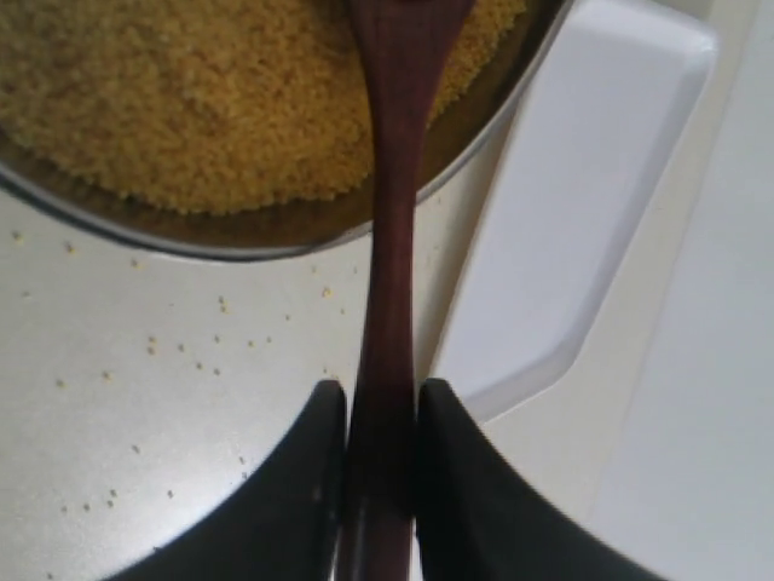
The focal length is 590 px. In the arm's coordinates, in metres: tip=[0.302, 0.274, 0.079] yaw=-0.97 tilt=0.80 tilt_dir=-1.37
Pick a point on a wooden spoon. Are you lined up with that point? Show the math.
Wooden spoon: at (404, 36)
Spot straight below the gripper: (168, 238)
Offset right in the image ≈ 0.023 m
Offset up in the image ≈ 0.067 m
Image right, in the arm's axes = (cos(yaw), sin(yaw)) = (cos(-0.97), sin(-0.97)) = (0.565, -0.825)
Image up, in the arm's axes = (-sin(yaw), cos(yaw)) = (0.825, 0.565)
Move = offset right × image right + offset up × image up = 0.023 × (0.565, -0.825) + 0.067 × (0.825, 0.565) = (0.068, 0.019) m
New position = tip + move = (0.302, 0.274) + (0.068, 0.019) = (0.370, 0.293) m
Distance to move = √(0.068² + 0.019²) = 0.071 m
Lined up (within 0.02 m)? 0.071 ≥ 0.02, so no
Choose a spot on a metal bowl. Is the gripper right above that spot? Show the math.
Metal bowl: at (294, 229)
Spot straight below the gripper: (168, 238)
Offset right in the image ≈ 0.001 m
Offset up in the image ≈ 0.033 m
Image right, in the arm's axes = (cos(yaw), sin(yaw)) = (cos(-0.97), sin(-0.97)) = (0.565, -0.825)
Image up, in the arm's axes = (-sin(yaw), cos(yaw)) = (0.825, 0.565)
Move = offset right × image right + offset up × image up = 0.001 × (0.565, -0.825) + 0.033 × (0.825, 0.565) = (0.028, 0.018) m
New position = tip + move = (0.302, 0.274) + (0.028, 0.018) = (0.330, 0.292) m
Distance to move = √(0.028² + 0.018²) = 0.033 m
Lined up (within 0.02 m)? 0.033 ≥ 0.02, so no
